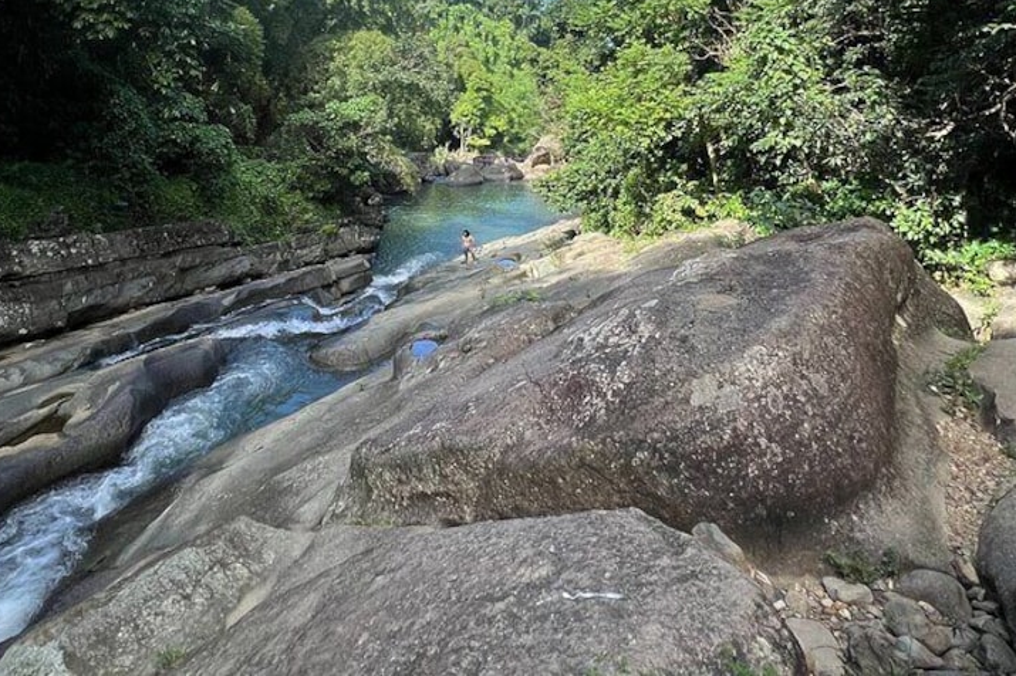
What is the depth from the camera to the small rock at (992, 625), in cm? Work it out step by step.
Opposite edges: (969, 621), (1009, 636)
Physical size parallel to the image plane ≈ 23.6 cm
Size in the image = √((1009 − 969)² + (636 − 621)²) = 43 px
Focal length ≈ 640 px
Distance from the camera = focal length × physical size / size in the image = 640 × 23.6 / 43 = 351.3 cm
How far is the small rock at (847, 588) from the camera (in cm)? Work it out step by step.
Opposite edges: (821, 583), (873, 597)
Physical size parallel to the image plane ≈ 33.3 cm
Size in the image = √((873 − 821)² + (597 − 583)²) = 54 px
Distance from the camera = focal length × physical size / size in the image = 640 × 33.3 / 54 = 394.7 cm
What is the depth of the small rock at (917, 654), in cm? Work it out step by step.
Opposite edges: (897, 637), (937, 668)
Physical size parallel to the image plane ≈ 26.9 cm
Size in the image = √((937 − 897)² + (668 − 637)²) = 51 px
Distance from the camera = focal length × physical size / size in the image = 640 × 26.9 / 51 = 337.6 cm
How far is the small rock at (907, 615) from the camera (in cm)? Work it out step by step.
Opposite edges: (884, 620), (931, 620)
Physical size parallel to the image plane ≈ 26.5 cm
Size in the image = 931 − 884 = 47 px
Distance from the camera = focal length × physical size / size in the image = 640 × 26.5 / 47 = 360.9 cm
